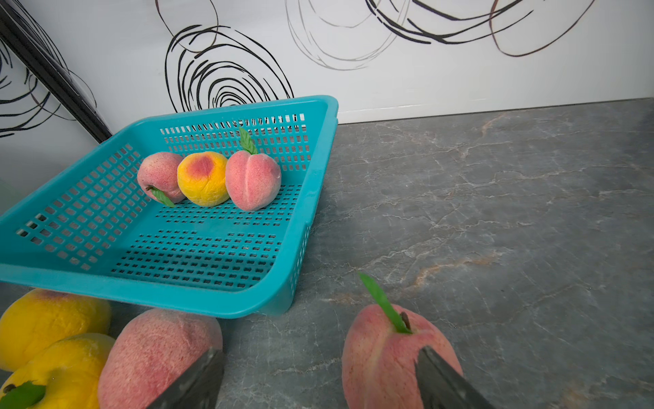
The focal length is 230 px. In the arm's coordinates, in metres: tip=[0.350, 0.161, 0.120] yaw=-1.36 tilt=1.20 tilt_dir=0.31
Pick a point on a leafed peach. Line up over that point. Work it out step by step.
Leafed peach: pixel (385, 354)
Where the gripper would land: (346, 364)
Gap right in the image ≈ 0.025 m
Gap up in the image ≈ 0.003 m
Image right, in the arm's axes = (cos(yaw), sin(yaw)) = (cos(-1.36), sin(-1.36)) = (0.209, -0.978)
Image up, in the arm's axes = (-sin(yaw), cos(yaw)) = (0.978, 0.209)
Move = gap right × image right + gap up × image up = 0.025 × (0.209, -0.978) + 0.003 × (0.978, 0.209) = (0.008, -0.024) m
Goal = tip + move = (0.350, 0.161) + (0.008, -0.024) = (0.358, 0.137) m
Length of the move = √(0.008² + (-0.024)²) = 0.025 m
Already lined up (within 0.02 m)? 0.025 ≥ 0.02, so no
